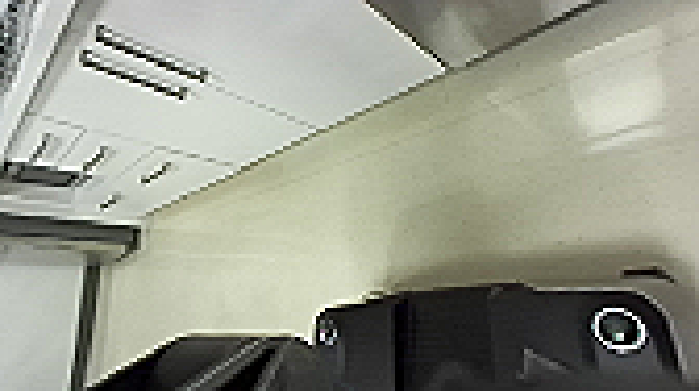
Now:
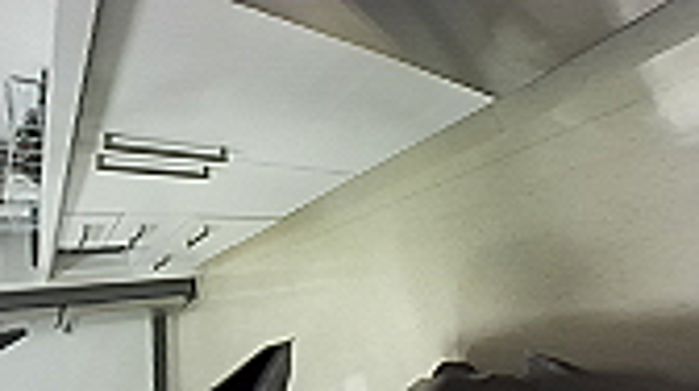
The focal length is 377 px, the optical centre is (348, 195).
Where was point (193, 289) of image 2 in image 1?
[135, 238]
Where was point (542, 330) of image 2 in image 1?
[454, 267]
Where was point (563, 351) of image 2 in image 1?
[468, 284]
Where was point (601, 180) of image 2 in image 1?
[516, 147]
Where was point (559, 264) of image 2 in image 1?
[476, 213]
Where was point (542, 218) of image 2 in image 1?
[469, 176]
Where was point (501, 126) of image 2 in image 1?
[448, 99]
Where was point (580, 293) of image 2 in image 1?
[488, 237]
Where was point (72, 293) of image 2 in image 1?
[6, 220]
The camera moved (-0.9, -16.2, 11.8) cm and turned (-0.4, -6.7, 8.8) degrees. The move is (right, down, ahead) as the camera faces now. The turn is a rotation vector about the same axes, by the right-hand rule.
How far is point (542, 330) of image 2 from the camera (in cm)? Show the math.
Same point in image 1: (454, 267)
Lens distortion: small
With the camera's turn undone = (454, 267) rotated by (0.4, 6.7, -8.8) degrees = (513, 246)
Parallax in y = 246 − 330 = -84 px
Pixels from centre = 246 − 195 = 51 px
Depth = (focal length × move down − pixels from centre × move ahead) / parallax = (377 × (-16.2) − 51 × 11.8) / (-84) = (-6107.4 − 601.8) / (-84) = -6709.2 / (-84) = 79.9 cm
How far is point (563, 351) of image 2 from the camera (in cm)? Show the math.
Same point in image 1: (468, 284)
Lens distortion: small
With the camera's turn undone = (468, 284) rotated by (0.4, 6.7, -8.8) degrees = (531, 262)
Parallax in y = 262 − 351 = -89 px
Pixels from centre = 262 − 195 = 67 px
Depth = (focal length × move down − pixels from centre × move ahead) / parallax = (377 × (-16.2) − 67 × 11.8) / (-89) = (-6107.4 − 790.6) / (-89) = -6898 / (-89) = 77.5 cm
